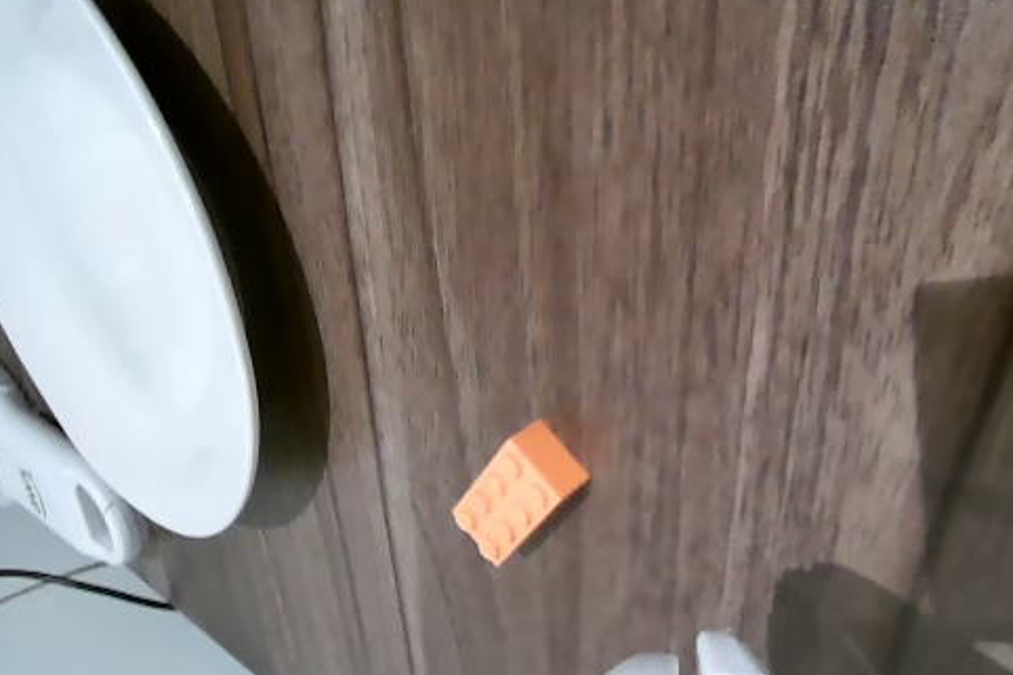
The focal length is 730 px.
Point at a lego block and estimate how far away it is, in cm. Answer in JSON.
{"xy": [520, 491], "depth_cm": 15.8}
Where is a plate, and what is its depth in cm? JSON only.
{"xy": [104, 287], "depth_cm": 26.3}
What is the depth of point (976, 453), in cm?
10.7
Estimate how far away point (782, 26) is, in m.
0.102
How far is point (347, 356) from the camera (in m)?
0.199
